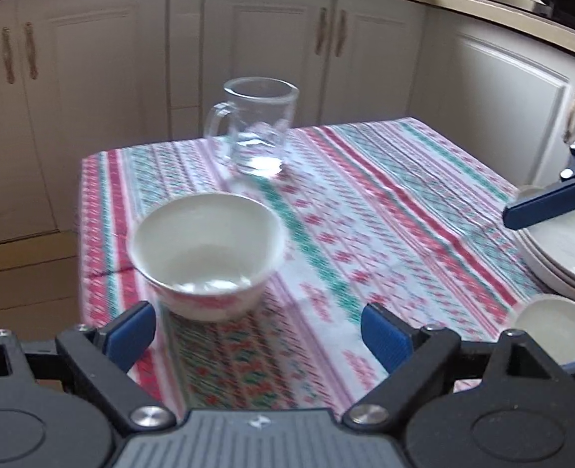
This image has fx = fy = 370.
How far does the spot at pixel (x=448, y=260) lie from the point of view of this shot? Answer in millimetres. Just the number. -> 345
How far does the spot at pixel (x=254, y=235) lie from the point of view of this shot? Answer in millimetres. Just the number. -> 293
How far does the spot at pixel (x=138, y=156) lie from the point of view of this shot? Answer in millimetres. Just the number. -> 436
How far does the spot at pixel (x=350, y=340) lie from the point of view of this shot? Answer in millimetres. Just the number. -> 264
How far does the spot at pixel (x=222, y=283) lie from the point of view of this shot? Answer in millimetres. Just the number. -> 292
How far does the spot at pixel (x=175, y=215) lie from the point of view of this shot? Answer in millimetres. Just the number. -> 285
